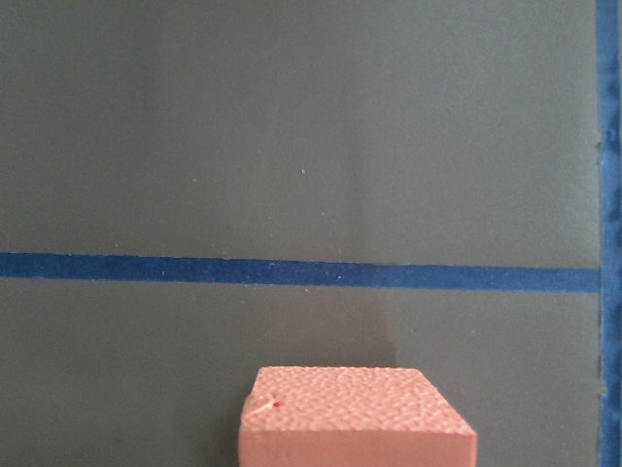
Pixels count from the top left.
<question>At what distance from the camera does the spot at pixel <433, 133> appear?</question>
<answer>The depth is 0.187 metres.</answer>
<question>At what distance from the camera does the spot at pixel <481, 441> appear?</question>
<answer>The depth is 0.184 metres.</answer>
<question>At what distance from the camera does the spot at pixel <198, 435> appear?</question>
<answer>The depth is 0.180 metres.</answer>
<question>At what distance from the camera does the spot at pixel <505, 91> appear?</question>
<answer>The depth is 0.189 metres.</answer>
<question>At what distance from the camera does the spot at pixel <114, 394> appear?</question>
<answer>The depth is 0.179 metres.</answer>
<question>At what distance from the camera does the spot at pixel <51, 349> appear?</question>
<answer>The depth is 0.178 metres.</answer>
